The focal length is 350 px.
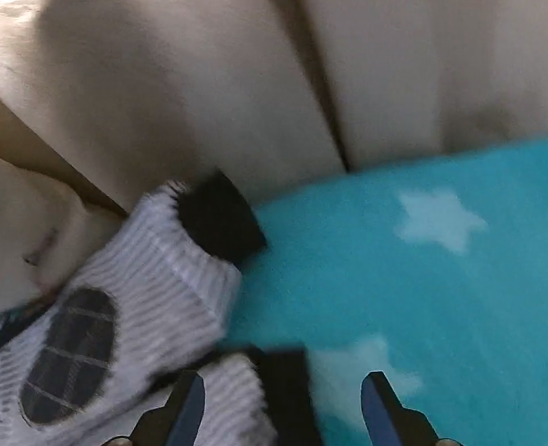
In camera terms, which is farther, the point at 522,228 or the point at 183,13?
the point at 522,228

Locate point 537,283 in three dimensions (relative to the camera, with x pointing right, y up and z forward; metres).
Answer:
(0.155, -0.028, 0.162)

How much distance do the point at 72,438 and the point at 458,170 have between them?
32.1 cm

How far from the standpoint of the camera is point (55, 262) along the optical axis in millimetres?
207

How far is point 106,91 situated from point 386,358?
207mm

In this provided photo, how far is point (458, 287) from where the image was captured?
0.18 meters

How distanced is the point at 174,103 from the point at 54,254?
0.12m

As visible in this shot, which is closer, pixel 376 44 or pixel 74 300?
pixel 376 44

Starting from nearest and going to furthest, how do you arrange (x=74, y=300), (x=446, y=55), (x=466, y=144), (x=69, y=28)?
(x=69, y=28), (x=446, y=55), (x=74, y=300), (x=466, y=144)

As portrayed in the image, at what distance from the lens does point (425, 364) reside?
0.16 meters

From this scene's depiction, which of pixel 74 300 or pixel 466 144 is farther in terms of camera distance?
pixel 466 144

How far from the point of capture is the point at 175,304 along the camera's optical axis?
19.2 cm

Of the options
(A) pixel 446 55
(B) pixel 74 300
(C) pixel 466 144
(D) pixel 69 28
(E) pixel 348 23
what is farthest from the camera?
(C) pixel 466 144

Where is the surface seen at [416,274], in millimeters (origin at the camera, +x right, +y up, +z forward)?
(81, -27, 188)

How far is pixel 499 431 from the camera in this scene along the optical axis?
12.5cm

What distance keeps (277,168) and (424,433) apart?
0.648 ft

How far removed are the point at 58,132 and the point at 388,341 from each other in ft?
0.71

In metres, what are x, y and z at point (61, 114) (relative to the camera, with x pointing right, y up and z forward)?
(-0.115, 0.064, 0.161)

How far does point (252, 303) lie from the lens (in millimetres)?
206

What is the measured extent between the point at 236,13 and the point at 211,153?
9.8cm

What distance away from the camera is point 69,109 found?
16.1 centimetres

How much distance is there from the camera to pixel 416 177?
0.23 meters

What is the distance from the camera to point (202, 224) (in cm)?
19.3
